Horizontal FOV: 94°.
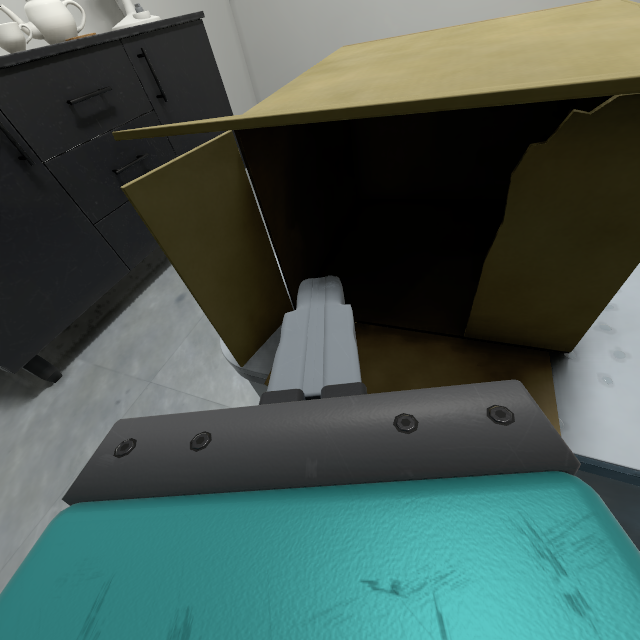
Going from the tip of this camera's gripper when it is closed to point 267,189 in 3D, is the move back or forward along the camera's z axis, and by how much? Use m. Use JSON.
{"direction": "forward", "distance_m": 0.107}

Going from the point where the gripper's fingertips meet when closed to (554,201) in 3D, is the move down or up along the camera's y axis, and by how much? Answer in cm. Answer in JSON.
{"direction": "up", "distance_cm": 6.1}

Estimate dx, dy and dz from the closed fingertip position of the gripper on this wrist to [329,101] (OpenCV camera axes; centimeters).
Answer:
(0.4, -14.0, 5.0)

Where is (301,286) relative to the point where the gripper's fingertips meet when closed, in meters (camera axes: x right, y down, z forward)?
(-0.011, -0.006, -0.013)

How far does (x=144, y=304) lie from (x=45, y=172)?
0.560 meters

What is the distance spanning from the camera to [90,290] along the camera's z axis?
1.110 meters

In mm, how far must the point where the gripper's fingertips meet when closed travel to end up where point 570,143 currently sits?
153

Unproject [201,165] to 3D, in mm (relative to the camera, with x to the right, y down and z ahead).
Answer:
(-81, -105, 203)

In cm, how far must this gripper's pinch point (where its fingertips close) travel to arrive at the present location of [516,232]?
14.5

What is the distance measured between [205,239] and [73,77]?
49.42 inches

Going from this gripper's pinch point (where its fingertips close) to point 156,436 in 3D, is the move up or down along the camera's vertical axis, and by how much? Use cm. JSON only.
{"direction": "down", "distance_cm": 3.6}

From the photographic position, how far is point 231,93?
85.06 inches

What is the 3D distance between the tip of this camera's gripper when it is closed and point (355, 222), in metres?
0.345

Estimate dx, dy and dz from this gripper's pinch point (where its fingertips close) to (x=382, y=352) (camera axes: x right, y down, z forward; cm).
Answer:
(6.0, 4.2, 14.2)

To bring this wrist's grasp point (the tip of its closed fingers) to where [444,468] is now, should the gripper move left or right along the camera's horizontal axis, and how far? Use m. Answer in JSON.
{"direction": "right", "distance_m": 0.019}

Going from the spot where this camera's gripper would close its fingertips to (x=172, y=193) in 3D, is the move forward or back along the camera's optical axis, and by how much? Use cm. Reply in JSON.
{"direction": "forward", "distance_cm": 4.0}

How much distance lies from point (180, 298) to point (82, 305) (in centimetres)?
33.9

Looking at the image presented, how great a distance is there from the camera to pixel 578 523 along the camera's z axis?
4.1cm

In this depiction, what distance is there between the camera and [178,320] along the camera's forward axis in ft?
3.985

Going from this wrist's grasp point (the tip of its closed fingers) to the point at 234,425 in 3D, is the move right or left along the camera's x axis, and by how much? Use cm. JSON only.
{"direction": "left", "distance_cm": 2.1}
